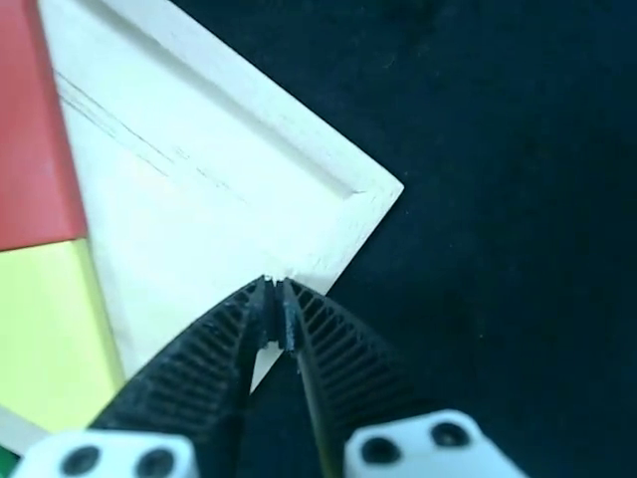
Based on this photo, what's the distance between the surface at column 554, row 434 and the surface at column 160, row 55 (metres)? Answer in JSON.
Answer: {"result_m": 0.16}
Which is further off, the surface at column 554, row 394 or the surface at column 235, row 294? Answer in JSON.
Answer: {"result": "surface at column 554, row 394"}
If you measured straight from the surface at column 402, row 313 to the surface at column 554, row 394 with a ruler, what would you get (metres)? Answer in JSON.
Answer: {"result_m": 0.06}
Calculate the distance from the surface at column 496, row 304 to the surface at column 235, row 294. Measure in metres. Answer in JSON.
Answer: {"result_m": 0.08}
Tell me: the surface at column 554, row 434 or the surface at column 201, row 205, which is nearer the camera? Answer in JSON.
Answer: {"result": "surface at column 201, row 205"}
